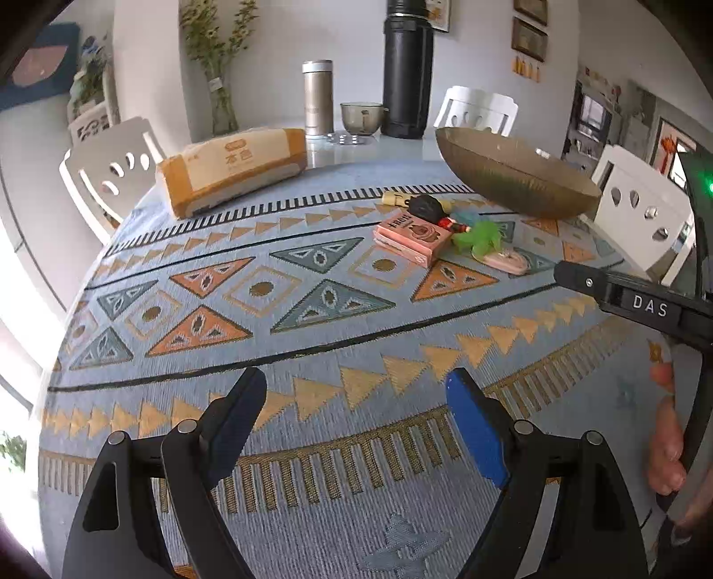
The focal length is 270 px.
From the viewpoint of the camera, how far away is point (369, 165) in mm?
405

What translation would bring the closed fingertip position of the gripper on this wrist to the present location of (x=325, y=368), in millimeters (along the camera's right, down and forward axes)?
(-16, 7, 26)

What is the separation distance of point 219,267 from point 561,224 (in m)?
0.438

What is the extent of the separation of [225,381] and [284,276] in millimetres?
97

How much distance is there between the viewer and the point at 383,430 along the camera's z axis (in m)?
0.130

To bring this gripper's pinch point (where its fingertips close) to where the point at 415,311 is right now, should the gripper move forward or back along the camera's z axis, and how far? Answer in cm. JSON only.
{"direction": "forward", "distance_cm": 5.7}

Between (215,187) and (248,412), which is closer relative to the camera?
(248,412)

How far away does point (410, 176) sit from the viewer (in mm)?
372

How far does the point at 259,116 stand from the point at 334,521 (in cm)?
105.8

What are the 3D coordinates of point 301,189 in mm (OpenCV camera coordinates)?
(-68, -139, 331)

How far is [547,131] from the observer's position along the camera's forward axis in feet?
3.434

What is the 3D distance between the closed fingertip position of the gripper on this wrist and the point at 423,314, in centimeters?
7.7

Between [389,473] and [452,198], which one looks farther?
[452,198]

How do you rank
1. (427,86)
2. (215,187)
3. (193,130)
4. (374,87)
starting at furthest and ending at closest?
(374,87)
(193,130)
(427,86)
(215,187)

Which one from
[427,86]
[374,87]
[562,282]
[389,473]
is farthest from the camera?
[374,87]

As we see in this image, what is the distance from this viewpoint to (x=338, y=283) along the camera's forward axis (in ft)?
0.679

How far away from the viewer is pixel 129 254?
23.9 cm

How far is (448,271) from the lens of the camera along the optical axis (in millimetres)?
219

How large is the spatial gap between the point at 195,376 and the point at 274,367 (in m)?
0.054

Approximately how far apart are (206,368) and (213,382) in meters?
0.012

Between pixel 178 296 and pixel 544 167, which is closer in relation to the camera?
pixel 178 296

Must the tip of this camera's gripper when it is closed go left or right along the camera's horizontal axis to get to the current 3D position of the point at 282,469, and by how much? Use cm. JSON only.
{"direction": "left", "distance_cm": 3.5}

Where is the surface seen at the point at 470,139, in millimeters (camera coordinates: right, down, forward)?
(205, -277, 391)

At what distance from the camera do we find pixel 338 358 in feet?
0.528

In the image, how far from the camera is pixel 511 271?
21.4 centimetres

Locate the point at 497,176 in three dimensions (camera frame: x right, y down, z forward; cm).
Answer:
(15.8, -13.3, 25.0)

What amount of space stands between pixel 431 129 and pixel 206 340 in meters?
0.850
